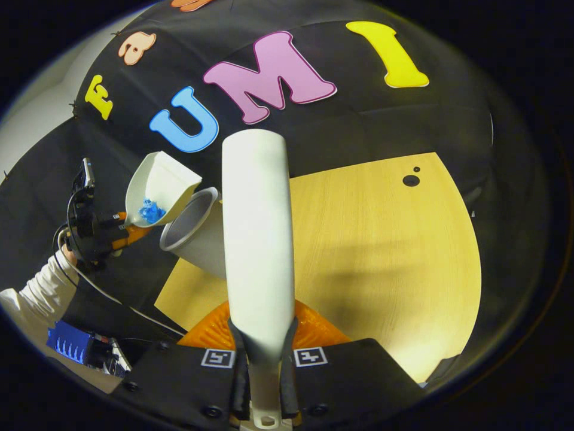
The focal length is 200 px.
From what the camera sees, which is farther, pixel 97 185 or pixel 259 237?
pixel 97 185

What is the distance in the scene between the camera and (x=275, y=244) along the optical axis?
9.3cm

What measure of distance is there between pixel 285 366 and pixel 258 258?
5.8 centimetres

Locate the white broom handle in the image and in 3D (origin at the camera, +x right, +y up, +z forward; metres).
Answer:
(258, 239), at (-0.013, -0.013, 0.091)

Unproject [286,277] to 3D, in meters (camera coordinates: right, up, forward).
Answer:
(0.001, -0.035, 0.095)

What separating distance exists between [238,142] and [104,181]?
1121 mm

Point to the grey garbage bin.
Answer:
(192, 230)

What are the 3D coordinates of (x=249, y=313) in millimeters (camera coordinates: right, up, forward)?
(-17, -56, 87)

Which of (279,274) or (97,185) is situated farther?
(97,185)

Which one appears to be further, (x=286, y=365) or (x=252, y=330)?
(x=252, y=330)

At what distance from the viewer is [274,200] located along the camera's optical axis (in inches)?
3.79

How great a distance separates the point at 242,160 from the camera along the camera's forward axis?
0.095 metres

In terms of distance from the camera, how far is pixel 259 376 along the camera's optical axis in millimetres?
83

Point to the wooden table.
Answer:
[383, 251]

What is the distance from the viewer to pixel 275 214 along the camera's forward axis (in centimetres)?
9.5

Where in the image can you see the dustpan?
(162, 182)

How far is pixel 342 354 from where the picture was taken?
0.060 metres

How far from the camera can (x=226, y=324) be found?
0.087 m

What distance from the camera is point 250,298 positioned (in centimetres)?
8.8

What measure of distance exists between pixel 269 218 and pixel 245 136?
5.2cm

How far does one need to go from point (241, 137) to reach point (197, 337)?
4.73 inches
